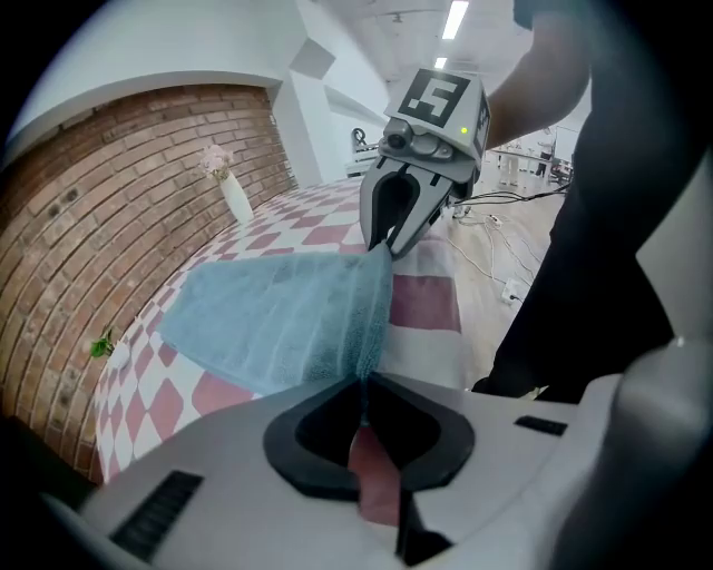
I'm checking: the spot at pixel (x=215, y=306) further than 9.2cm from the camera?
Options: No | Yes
Yes
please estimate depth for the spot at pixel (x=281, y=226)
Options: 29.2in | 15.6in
15.6in
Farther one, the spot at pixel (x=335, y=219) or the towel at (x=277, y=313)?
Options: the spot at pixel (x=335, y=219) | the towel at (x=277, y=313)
the spot at pixel (x=335, y=219)
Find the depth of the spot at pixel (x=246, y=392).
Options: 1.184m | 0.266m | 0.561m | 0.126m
0.126m
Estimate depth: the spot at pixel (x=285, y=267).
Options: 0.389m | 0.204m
0.204m
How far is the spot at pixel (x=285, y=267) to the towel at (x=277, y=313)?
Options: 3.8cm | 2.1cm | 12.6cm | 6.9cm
6.9cm
